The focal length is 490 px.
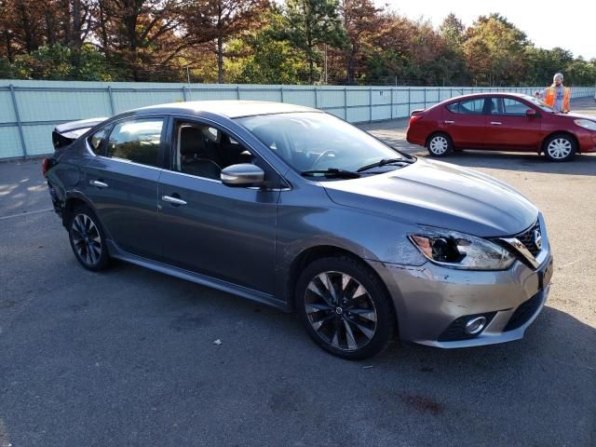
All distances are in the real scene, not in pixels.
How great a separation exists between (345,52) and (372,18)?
14.9 ft

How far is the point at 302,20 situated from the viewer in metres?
30.4

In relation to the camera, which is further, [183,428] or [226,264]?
[226,264]

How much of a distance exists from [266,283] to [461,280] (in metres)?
1.34

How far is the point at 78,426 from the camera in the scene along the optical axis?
2619 millimetres

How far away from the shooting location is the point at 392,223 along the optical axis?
286 cm

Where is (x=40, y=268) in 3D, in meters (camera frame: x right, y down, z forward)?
(-2.63, 0.46, 5.03)

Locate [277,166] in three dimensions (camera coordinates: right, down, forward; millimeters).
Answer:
(-143, -390, 3350)

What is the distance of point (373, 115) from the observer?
82.6 feet

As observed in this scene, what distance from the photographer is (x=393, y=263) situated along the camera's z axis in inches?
110

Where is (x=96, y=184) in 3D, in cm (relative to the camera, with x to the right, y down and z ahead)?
(-184, -35, 450)

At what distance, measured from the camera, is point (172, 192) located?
384cm

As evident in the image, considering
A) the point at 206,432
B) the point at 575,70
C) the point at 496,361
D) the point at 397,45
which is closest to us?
the point at 206,432

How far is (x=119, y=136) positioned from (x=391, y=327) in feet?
9.92

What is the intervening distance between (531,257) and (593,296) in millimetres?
1510

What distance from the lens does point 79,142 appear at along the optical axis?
4859 millimetres

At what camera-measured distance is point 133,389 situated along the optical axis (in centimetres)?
294

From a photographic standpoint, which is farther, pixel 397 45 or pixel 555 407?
pixel 397 45

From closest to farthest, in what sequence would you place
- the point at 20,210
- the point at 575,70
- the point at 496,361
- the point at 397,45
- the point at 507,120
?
the point at 496,361 → the point at 20,210 → the point at 507,120 → the point at 397,45 → the point at 575,70

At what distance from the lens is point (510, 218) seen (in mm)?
3029

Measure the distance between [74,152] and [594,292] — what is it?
192 inches

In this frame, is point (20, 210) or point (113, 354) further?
point (20, 210)

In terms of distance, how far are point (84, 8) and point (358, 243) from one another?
88.5 feet
